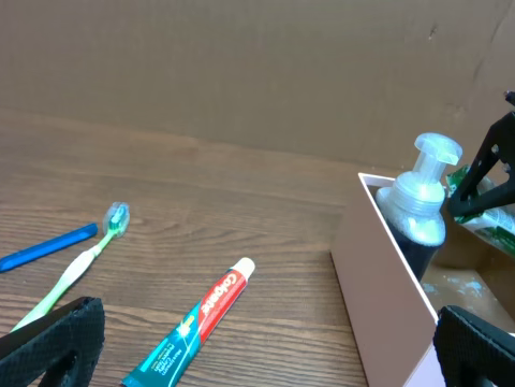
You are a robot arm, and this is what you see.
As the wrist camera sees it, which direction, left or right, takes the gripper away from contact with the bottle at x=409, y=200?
left

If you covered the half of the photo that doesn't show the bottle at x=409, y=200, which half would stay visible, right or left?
right

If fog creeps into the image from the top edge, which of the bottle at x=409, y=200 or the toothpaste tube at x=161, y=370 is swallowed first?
the bottle

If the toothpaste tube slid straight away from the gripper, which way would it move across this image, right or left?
left

